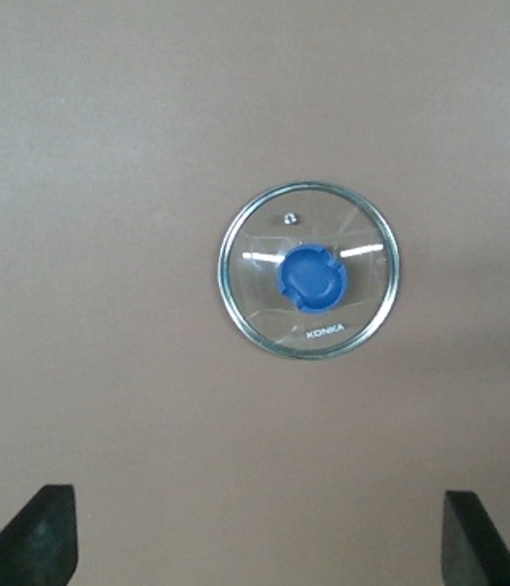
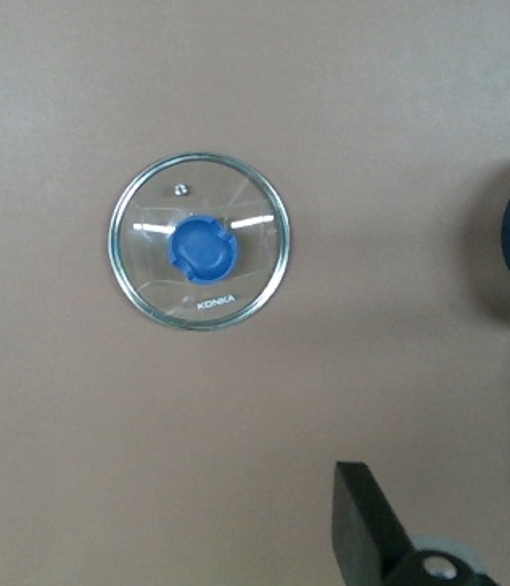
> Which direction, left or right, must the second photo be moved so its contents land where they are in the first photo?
Right
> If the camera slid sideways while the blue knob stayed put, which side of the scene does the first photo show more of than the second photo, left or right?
Left
